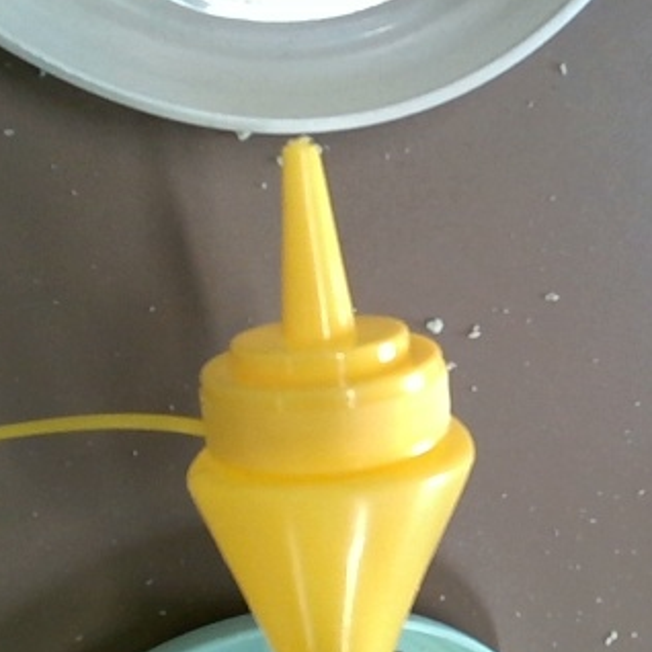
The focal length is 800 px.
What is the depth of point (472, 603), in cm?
28.8
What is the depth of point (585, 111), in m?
0.222
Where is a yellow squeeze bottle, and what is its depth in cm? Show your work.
Position in the image: (327, 478)
Edge pixels: (189, 484), (432, 549)
Apparent size = sqrt((432 - 189)^2 + (549 - 484)^2) = 252 px
Physical size: about 4.0 cm
Depth = focal length * physical size / apparent size = 800 * 4.0 / 252 = 12.7 cm
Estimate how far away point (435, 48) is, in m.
0.183
